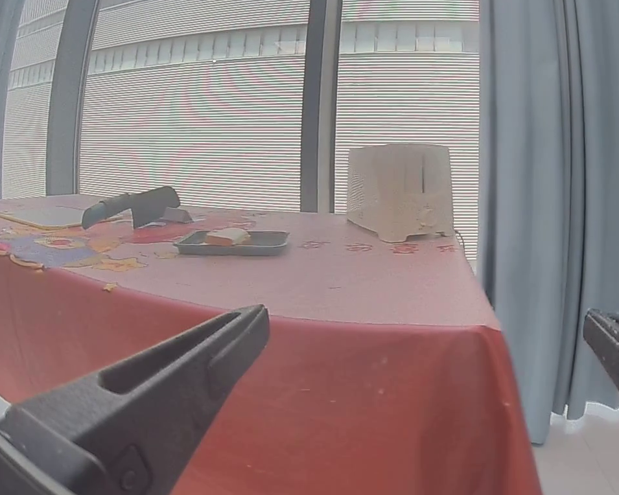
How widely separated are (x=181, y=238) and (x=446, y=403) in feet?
1.56

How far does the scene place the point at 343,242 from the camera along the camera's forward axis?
1.836 ft

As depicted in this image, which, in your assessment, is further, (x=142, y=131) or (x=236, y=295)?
(x=142, y=131)

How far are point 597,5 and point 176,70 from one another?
5.513 ft

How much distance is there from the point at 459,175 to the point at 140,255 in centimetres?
94.0

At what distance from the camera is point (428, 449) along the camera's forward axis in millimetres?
262

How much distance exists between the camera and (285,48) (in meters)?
1.18

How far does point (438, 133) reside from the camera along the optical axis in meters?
1.03

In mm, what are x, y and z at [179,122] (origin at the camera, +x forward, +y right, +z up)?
(1434, -587, 501)

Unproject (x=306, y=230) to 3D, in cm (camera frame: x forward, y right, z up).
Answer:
(65.5, -0.6, 3.0)

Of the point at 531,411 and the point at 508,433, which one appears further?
the point at 531,411

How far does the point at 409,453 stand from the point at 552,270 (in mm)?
768

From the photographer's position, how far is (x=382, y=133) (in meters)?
1.10

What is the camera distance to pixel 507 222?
2.692ft

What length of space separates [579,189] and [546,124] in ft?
0.79

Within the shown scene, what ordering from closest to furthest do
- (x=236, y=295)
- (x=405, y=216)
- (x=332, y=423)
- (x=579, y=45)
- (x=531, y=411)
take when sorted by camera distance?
(x=332, y=423) < (x=236, y=295) < (x=405, y=216) < (x=579, y=45) < (x=531, y=411)

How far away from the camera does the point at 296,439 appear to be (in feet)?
1.00

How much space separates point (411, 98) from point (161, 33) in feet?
4.00

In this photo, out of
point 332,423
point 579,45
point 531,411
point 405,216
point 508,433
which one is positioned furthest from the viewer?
point 531,411

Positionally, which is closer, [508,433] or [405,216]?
[508,433]

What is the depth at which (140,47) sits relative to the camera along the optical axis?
146.1 cm

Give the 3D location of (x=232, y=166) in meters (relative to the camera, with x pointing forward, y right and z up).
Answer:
(1.373, -0.315, 0.306)

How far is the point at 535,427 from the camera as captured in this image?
35.59 inches
